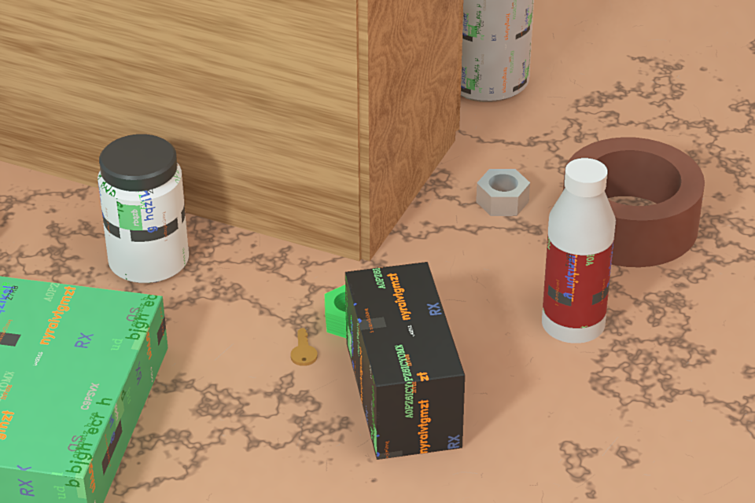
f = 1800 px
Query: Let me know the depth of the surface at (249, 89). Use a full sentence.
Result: The z-distance from the camera to the surface at (249, 89) is 1.4 metres.
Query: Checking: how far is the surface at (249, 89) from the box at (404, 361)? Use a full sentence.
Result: Measured point to point, the surface at (249, 89) and the box at (404, 361) are 0.3 metres apart.
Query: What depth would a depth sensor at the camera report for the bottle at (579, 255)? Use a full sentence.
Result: The camera sees the bottle at (579, 255) at a depth of 1.3 metres.
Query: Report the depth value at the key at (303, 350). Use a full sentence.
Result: Measured from the camera, the key at (303, 350) is 1.4 metres away.
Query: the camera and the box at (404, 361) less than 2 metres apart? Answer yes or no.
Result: Yes
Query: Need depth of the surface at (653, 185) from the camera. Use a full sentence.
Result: The estimated depth of the surface at (653, 185) from the camera is 1.5 metres.
